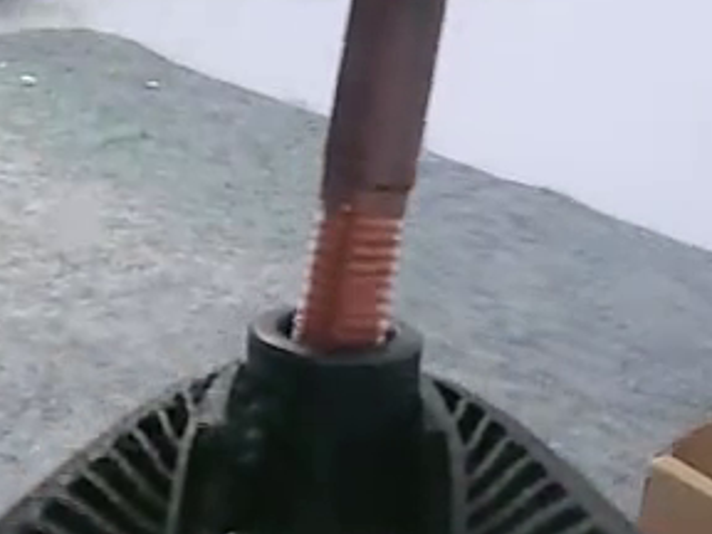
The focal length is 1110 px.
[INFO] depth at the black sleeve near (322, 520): 12 centimetres
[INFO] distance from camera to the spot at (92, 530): 10 centimetres
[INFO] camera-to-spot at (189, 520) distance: 10 centimetres
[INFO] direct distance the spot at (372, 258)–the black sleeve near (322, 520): 3 centimetres
